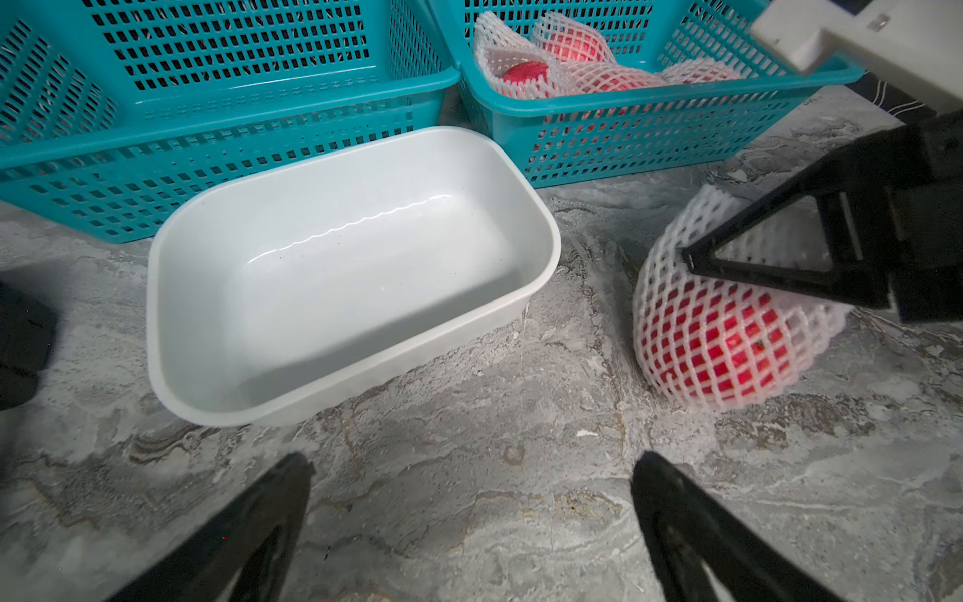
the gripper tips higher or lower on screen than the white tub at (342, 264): lower
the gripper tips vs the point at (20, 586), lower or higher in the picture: higher
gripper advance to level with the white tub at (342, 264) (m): 0.194
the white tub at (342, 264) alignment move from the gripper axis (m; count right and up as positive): (-0.109, -0.024)
